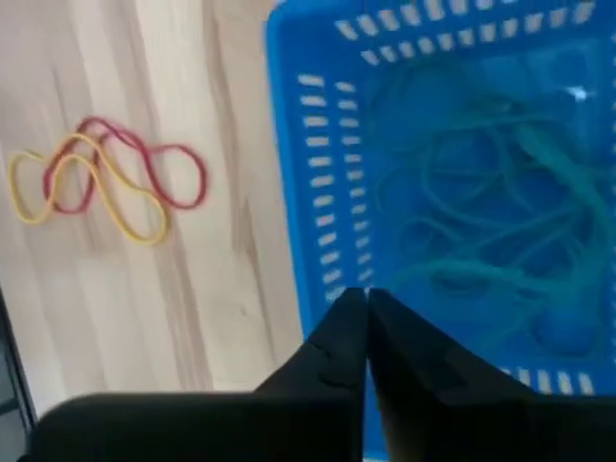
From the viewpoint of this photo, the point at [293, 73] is 13.4 centimetres away.
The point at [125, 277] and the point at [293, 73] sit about 18.4 centimetres from each other.
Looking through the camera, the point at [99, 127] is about 24.5 centimetres away.
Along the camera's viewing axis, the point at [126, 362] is 27.5 centimetres out.
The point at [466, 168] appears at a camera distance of 16.2 centimetres.
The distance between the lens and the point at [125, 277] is 26.0 centimetres.
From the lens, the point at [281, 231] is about 20.6 centimetres away.
